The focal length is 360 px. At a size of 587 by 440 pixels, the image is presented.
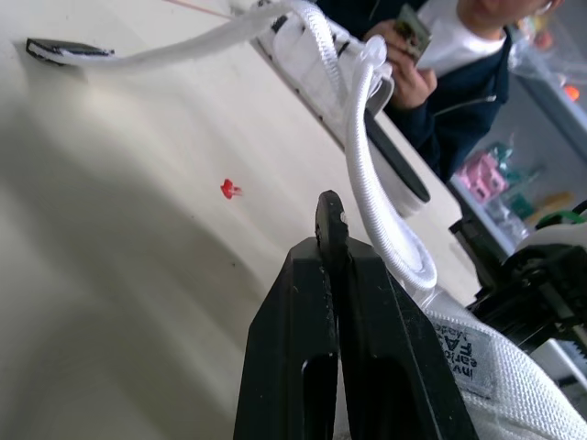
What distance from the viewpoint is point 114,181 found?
12.9 centimetres

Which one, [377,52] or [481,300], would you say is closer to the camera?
[377,52]

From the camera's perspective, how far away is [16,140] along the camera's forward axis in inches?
4.37

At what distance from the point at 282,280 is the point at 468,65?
0.957 m

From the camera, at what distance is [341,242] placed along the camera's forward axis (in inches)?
3.18

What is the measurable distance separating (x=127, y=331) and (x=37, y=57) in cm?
11.2

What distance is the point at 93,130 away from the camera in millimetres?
135

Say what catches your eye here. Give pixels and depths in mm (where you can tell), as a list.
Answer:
- white strap (367, 165)
- person (459, 65): 852 mm

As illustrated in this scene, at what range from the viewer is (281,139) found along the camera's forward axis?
25.7 centimetres

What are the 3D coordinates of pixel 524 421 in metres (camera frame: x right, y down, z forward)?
(0.051, 0.044, 0.079)

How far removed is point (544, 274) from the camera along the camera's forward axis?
18.1 cm

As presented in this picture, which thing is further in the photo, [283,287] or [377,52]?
[377,52]

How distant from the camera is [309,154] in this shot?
11.13 inches

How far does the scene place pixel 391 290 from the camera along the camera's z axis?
69 millimetres

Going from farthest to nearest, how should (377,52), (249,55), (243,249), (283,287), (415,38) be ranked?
(415,38) > (249,55) > (243,249) > (377,52) > (283,287)

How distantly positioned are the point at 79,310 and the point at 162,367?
28 mm

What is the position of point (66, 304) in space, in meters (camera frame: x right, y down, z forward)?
(-0.060, 0.022, 0.094)

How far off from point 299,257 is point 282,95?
10.38 inches
